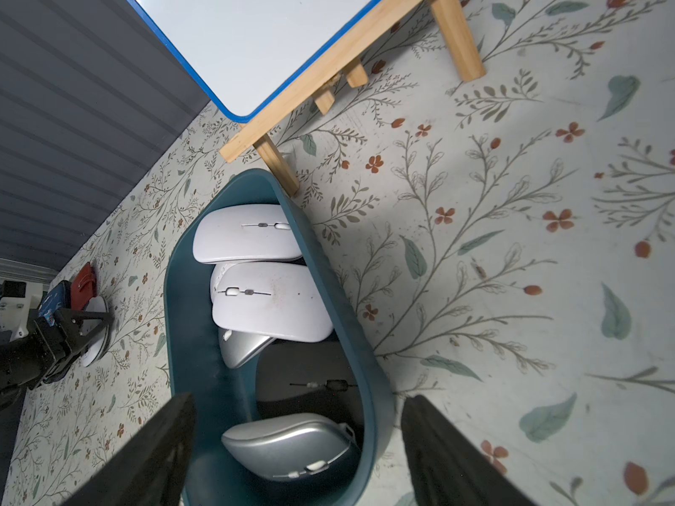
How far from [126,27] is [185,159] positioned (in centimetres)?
18.5

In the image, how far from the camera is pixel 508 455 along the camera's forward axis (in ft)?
0.555

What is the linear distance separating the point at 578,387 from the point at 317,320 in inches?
5.85

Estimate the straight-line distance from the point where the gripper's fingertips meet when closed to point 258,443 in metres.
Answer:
0.125

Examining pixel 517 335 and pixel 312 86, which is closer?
pixel 517 335

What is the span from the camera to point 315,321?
21.5 centimetres

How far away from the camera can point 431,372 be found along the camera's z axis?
0.649ft

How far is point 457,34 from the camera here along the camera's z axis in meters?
0.214

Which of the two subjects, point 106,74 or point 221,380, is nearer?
point 221,380

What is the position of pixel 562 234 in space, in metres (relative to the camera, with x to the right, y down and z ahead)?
(0.130, -0.010, 0.184)

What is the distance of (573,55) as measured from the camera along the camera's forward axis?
0.209 metres

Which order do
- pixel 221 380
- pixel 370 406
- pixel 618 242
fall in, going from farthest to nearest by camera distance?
pixel 221 380 > pixel 618 242 > pixel 370 406

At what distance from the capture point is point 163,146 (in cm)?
53.2

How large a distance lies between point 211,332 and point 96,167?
490 millimetres

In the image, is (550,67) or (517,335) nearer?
(517,335)

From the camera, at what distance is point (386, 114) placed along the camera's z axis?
0.899 feet

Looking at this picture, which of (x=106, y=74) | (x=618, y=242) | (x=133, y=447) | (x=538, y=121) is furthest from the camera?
(x=106, y=74)

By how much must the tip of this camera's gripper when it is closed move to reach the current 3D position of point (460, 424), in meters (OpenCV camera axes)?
(0.084, 0.046, 0.087)

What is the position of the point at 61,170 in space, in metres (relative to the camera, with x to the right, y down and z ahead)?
(-0.556, -0.154, 0.499)

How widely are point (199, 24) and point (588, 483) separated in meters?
0.329

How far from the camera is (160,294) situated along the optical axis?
1.303 feet

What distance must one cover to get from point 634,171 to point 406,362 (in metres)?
0.163

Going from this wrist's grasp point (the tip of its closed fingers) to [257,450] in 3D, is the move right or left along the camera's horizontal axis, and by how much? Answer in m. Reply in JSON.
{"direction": "left", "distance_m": 0.043}

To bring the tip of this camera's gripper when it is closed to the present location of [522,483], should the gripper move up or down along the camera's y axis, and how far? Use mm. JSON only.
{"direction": "down", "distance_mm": 63}

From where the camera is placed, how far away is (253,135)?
0.234 metres

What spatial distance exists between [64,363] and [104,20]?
46.2 centimetres

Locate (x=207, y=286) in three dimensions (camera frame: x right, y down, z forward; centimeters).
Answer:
(-15.2, 3.6, 31.3)
